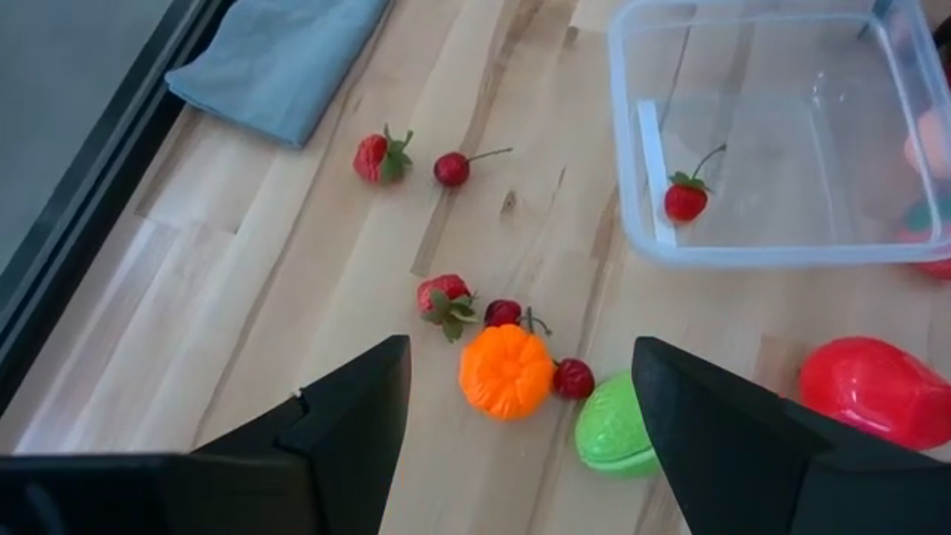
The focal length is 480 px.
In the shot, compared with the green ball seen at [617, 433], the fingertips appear higher.
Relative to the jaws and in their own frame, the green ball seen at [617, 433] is 6.0 centimeters to the right, 10.6 centimeters down and 10.6 centimeters forward.
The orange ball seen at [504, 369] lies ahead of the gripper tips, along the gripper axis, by 13.0 centimeters.
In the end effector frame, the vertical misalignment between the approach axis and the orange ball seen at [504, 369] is 8.3 centimeters down.
